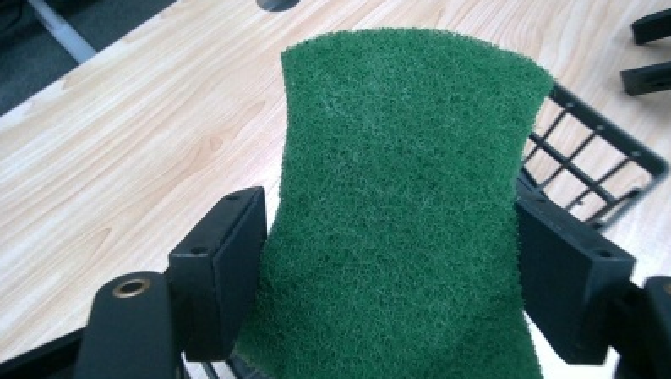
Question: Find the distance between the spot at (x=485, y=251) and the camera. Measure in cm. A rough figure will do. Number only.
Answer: 8

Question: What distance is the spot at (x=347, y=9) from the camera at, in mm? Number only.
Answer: 382

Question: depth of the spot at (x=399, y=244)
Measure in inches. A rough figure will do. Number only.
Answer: 3

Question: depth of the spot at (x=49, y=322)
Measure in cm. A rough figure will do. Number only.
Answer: 26

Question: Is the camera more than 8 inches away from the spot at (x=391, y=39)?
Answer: no

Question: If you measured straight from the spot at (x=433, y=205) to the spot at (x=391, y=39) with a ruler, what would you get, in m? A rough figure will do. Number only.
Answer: 0.04

